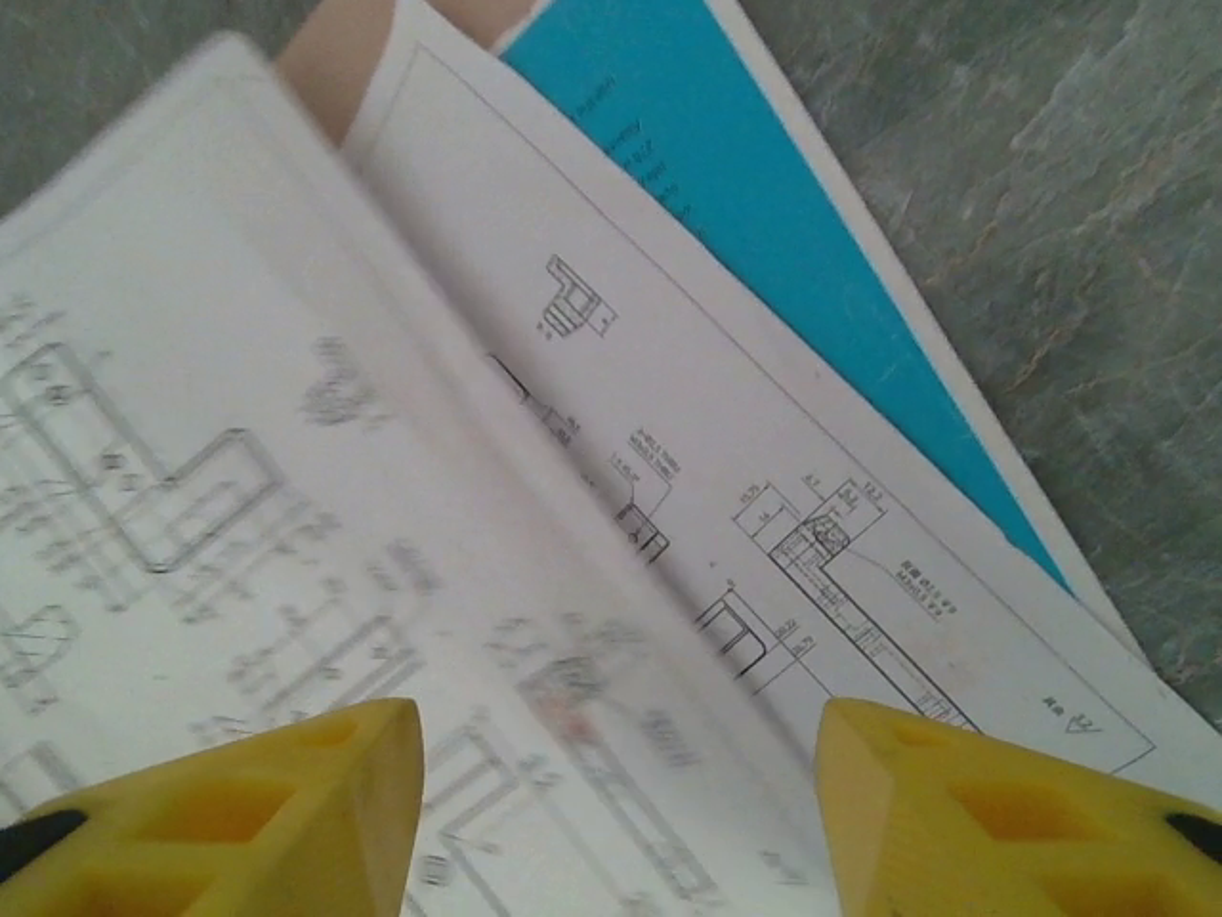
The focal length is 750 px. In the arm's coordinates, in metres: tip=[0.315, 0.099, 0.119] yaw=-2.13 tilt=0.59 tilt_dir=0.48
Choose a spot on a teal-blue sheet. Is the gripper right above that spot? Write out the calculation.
Teal-blue sheet: pixel (764, 211)
Where the gripper would land: (831, 536)
Gap right in the image ≈ -0.019 m
Gap up in the image ≈ 0.077 m
Image right, in the arm's axes = (cos(yaw), sin(yaw)) = (cos(-2.13), sin(-2.13)) = (-0.531, -0.848)
Image up, in the arm's axes = (-sin(yaw), cos(yaw)) = (0.848, -0.531)
Move = gap right · image right + gap up · image up = -0.019 · (-0.531, -0.848) + 0.077 · (0.848, -0.531) = (0.075, -0.025) m
Target = tip + move = (0.315, 0.099) + (0.075, -0.025) = (0.390, 0.074) m
Distance to move = √(0.075² + (-0.025)²) = 0.079 m
Lined up (within 0.02 m)? 0.079 ≥ 0.02, so no
